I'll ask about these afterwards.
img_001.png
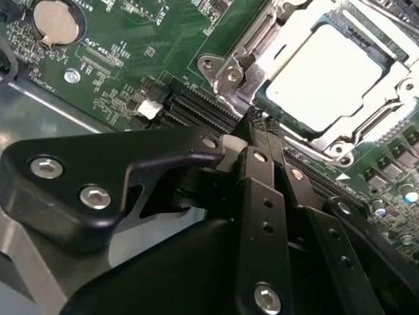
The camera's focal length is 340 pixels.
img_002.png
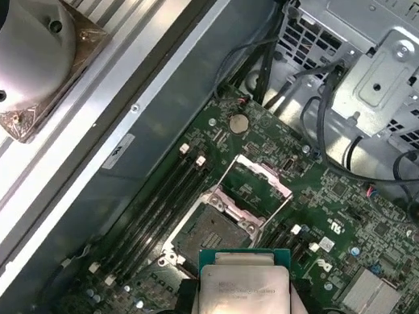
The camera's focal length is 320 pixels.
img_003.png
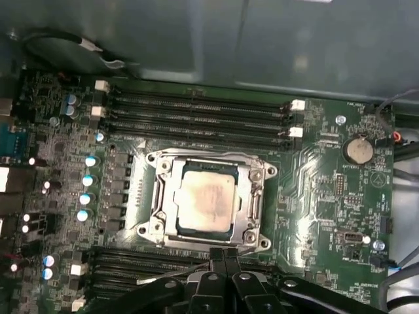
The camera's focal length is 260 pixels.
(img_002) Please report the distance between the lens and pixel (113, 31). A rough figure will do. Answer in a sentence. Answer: Pixel (113, 31) sits about 38 centimeters away.
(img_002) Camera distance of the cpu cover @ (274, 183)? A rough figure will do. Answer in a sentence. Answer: The camera is 32 centimeters from the cpu cover @ (274, 183).
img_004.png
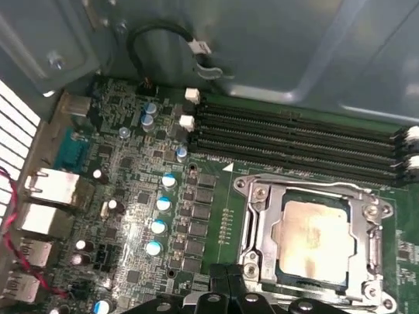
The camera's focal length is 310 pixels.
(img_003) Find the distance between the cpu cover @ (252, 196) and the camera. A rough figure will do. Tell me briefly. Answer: Close to 19 centimeters.
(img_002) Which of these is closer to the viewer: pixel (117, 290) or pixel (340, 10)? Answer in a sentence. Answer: Pixel (340, 10) is nearer.
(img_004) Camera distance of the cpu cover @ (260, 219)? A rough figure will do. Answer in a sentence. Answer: Its depth is about 19 centimeters.
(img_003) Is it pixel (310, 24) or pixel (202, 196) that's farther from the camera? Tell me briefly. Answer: Pixel (202, 196).
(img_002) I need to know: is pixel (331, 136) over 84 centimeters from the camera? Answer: No.
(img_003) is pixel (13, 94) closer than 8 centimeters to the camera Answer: No.
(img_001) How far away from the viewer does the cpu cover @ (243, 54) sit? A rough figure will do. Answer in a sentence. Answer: I'd estimate 15 centimeters.
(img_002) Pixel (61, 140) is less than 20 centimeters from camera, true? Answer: No.
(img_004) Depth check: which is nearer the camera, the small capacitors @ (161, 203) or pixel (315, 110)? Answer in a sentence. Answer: The small capacitors @ (161, 203) are closer to the camera.
